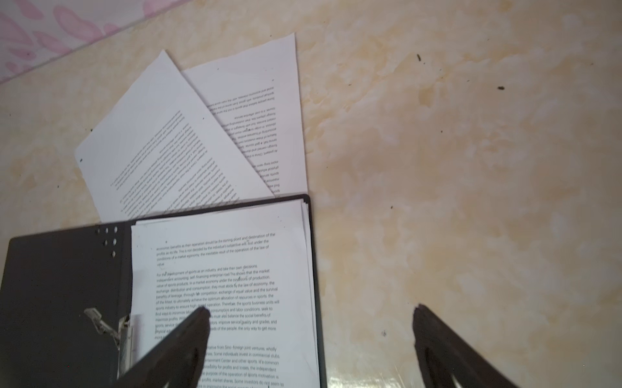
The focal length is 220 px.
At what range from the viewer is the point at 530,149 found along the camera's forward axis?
188 mm

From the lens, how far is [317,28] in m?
0.265

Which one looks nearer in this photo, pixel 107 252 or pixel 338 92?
pixel 338 92

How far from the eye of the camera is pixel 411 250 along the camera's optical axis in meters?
0.196

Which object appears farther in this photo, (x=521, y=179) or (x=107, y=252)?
(x=107, y=252)

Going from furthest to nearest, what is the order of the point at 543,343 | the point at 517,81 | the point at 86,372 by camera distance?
the point at 86,372, the point at 517,81, the point at 543,343

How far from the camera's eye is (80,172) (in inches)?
12.89

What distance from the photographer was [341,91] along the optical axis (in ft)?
0.795

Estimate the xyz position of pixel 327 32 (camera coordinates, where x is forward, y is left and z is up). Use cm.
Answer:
(26.1, -2.2, 18.3)

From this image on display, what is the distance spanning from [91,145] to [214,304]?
31.1cm

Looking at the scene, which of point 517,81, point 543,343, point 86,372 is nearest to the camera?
point 543,343

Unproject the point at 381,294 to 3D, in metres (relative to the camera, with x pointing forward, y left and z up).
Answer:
(0.196, -0.065, -0.084)

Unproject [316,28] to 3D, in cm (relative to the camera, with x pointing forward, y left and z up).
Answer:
(26.6, -0.9, 19.1)

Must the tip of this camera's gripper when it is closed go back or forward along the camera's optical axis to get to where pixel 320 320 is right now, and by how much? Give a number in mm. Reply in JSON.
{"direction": "forward", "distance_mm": 109}

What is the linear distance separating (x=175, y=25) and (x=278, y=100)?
9.00 inches

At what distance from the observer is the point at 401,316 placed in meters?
0.189

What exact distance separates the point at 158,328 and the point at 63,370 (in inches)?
6.15

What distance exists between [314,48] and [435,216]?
22.3 cm

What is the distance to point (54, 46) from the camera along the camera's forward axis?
0.412 m

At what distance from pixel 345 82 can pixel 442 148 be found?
0.396 feet

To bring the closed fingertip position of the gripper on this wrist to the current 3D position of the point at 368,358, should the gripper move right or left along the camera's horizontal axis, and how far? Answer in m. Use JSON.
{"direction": "right", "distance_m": 0.053}

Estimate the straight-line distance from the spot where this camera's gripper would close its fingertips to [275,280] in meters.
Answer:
0.129

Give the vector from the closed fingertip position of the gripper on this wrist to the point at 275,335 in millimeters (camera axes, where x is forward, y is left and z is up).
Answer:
(113, 31, -75)

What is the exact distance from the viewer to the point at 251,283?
8.69 inches

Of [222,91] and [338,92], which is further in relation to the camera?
[222,91]

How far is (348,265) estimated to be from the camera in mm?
207

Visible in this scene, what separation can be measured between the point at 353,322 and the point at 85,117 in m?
0.481
